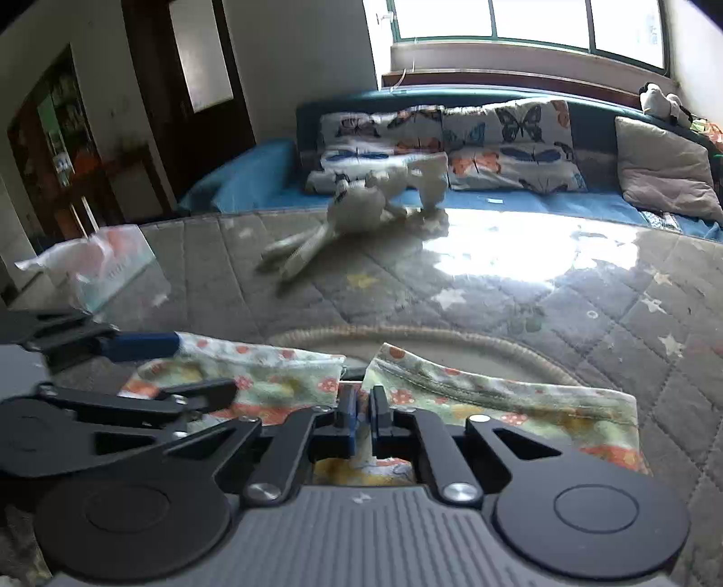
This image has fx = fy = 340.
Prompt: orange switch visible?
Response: Nope

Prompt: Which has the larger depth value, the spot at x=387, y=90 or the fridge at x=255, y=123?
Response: I don't see any fridge in this image.

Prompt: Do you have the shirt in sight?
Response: Yep

